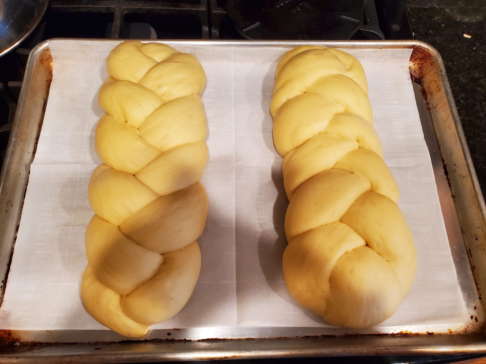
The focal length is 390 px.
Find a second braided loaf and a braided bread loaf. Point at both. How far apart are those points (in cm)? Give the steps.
Second braided loaf: pixel (337, 193), depth ≈ 37.1 cm
Braided bread loaf: pixel (146, 188), depth ≈ 37.8 cm
Difference in the image plane ≈ 18.0 cm
Depth difference = 37.8 - 37.1 = 0.7 cm
Straight-line distance = √(difference in the image plane² + depth difference²) = √(18.0² + 0.7²) = 18.0 cm
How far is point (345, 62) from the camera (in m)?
0.47
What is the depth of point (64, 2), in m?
0.55
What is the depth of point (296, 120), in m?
0.42
